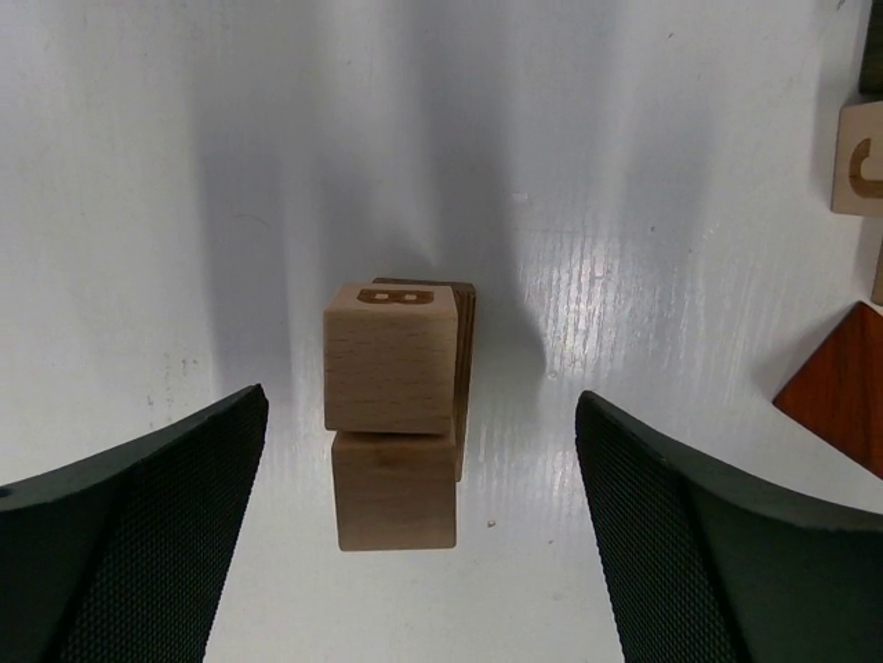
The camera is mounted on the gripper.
TCP approach offset of the light tan cube near (860, 144):
2.1 inches
the brown block near (391, 334) sideways distance from gripper:
left 0.2 inches
left or right from the fingertips to the light tan cube near (860, 144):
right
